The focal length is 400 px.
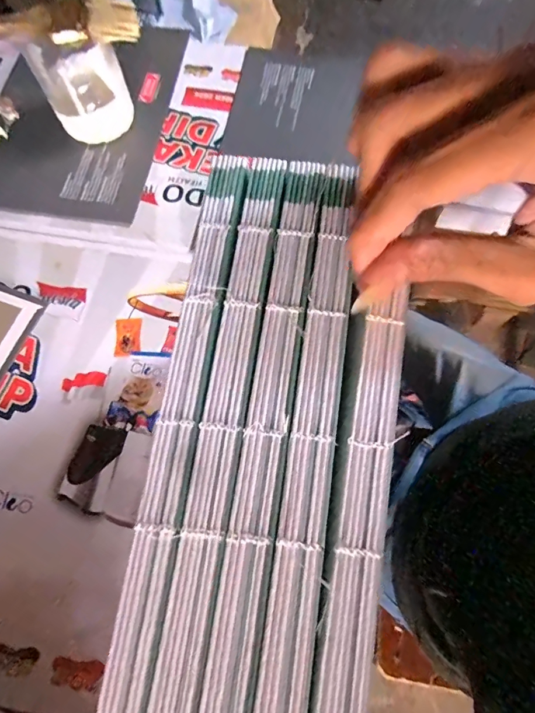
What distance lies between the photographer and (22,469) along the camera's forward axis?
356 mm

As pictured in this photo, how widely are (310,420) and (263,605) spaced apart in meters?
0.065

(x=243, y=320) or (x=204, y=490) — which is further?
(x=243, y=320)

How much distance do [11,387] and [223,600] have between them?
0.344 m

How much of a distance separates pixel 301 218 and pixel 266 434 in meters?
0.099

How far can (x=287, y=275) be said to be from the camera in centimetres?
17.2

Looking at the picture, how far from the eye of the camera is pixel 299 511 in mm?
143

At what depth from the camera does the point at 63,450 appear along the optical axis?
14.24 inches

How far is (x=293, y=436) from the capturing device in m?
0.151

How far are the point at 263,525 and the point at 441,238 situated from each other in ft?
0.402

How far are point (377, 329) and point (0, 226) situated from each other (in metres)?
0.458

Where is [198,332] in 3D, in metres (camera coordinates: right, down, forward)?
(-0.029, -0.010, 0.165)

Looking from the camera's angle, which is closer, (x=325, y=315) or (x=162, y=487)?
(x=162, y=487)

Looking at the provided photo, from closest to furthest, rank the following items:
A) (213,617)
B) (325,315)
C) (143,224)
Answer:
(213,617) → (325,315) → (143,224)

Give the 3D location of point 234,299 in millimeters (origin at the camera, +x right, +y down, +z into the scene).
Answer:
(-14, -24, 168)

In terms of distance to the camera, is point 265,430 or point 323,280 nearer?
point 265,430

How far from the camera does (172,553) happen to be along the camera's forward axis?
139mm

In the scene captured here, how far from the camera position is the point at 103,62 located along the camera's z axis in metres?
0.403

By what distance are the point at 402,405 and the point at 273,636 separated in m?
0.687

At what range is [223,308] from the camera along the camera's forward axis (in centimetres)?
16.8

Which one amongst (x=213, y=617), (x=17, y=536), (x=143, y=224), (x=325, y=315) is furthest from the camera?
(x=143, y=224)

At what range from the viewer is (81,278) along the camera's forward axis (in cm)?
41.9

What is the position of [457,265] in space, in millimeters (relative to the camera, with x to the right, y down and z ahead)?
(70, -34, 147)
